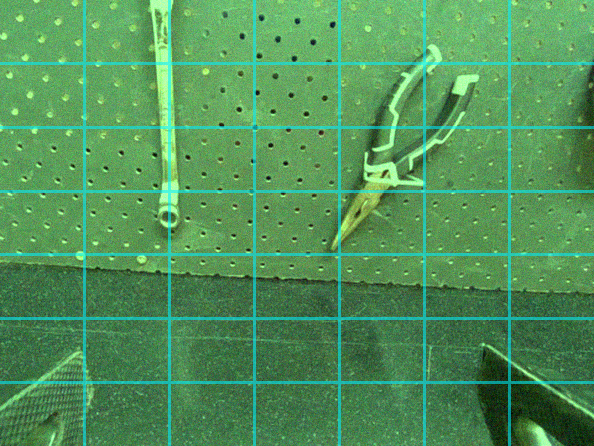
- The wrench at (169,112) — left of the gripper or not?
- yes
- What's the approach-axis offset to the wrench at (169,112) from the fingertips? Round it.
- 23 centimetres
